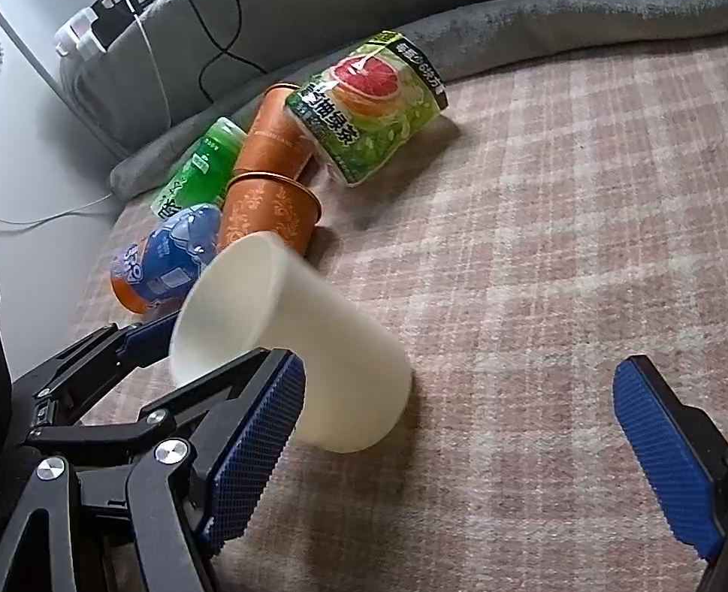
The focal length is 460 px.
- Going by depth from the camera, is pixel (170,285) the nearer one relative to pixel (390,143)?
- No
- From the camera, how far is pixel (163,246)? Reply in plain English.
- 0.356 m, roughly.
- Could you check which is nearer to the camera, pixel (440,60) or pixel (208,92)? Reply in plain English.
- Pixel (440,60) is the nearer one.
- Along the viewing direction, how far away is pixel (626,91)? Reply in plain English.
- Close to 0.253 m.
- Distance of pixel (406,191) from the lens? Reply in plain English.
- Roughly 0.319 m from the viewpoint.
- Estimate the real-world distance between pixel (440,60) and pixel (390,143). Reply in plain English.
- Looks like 0.107 m.
